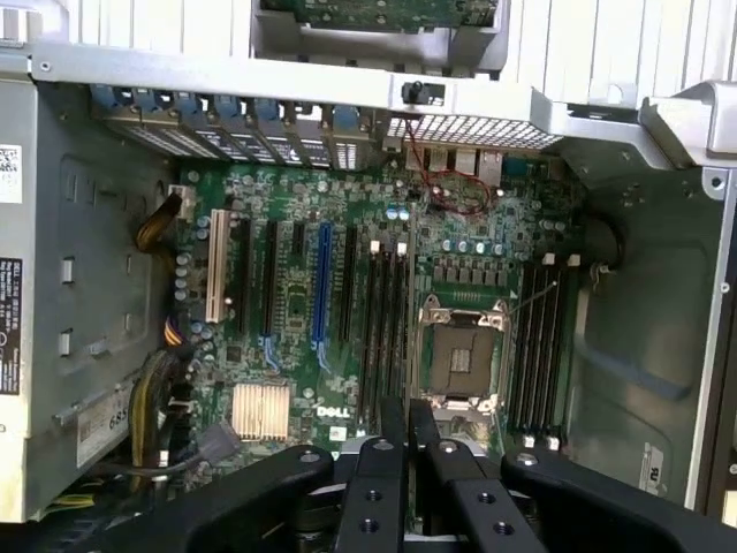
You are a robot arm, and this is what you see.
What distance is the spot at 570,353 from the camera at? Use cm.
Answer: It's about 37.2 centimeters away.
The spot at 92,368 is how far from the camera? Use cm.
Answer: I'd say 26.6 centimeters.
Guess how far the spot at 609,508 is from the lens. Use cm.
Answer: Its depth is about 8.4 centimeters.
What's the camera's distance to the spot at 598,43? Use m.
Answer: Its depth is about 0.374 meters.
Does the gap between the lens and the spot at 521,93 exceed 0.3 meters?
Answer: No
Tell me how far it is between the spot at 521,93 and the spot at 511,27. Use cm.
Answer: 21.1 centimeters or so.
